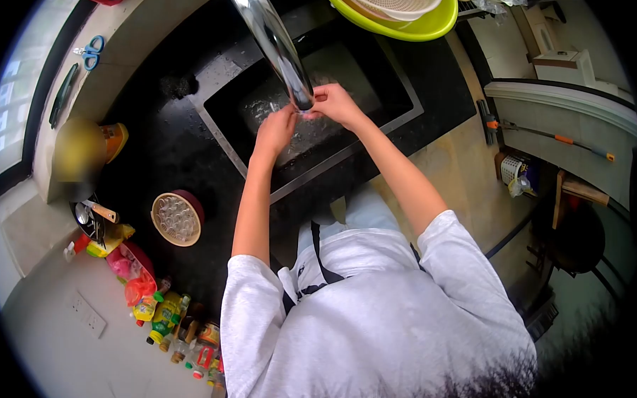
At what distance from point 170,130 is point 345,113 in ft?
1.554

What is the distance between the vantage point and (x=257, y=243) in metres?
0.358

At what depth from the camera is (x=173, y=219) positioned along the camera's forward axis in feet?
1.688

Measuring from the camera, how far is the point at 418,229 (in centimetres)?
34.9

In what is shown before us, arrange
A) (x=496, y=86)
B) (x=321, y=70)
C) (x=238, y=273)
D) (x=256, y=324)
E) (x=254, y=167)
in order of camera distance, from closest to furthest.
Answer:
1. (x=256, y=324)
2. (x=238, y=273)
3. (x=254, y=167)
4. (x=321, y=70)
5. (x=496, y=86)

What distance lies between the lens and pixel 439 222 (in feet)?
1.006

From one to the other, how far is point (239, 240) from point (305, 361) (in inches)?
8.81

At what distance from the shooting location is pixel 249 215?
36.5 cm

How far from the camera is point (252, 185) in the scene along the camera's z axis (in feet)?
1.248

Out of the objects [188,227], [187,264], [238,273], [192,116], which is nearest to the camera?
[238,273]

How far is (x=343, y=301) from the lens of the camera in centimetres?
32.7

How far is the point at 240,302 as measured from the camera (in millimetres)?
289

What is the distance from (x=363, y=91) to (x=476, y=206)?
5.212ft

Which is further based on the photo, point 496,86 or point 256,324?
point 496,86

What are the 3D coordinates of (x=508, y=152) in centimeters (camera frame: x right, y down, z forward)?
(161.7, -39.3, 129.2)

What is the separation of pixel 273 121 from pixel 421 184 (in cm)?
30.2

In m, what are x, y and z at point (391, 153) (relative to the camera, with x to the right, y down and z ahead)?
(0.126, -0.078, 0.355)

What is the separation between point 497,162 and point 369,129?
5.901ft

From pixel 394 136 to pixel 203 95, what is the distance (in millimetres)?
499

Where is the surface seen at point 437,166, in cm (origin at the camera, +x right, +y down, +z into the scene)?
(86.3, -23.2, 140.2)

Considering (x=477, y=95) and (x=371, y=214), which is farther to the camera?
(x=477, y=95)

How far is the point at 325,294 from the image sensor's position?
1.203 ft

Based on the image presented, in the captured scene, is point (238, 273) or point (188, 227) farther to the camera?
point (188, 227)
